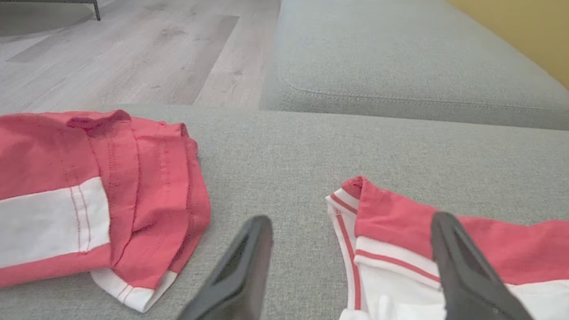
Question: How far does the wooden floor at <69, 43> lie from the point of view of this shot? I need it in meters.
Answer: About 1.822 m.

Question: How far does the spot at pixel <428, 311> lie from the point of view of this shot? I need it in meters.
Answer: About 0.202 m.

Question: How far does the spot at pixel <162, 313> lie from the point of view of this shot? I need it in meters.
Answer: About 0.229 m.

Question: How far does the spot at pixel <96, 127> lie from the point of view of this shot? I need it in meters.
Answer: About 0.299 m.

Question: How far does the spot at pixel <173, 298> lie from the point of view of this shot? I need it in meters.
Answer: About 0.237 m.

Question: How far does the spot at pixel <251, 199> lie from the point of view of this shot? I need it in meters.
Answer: About 0.313 m.

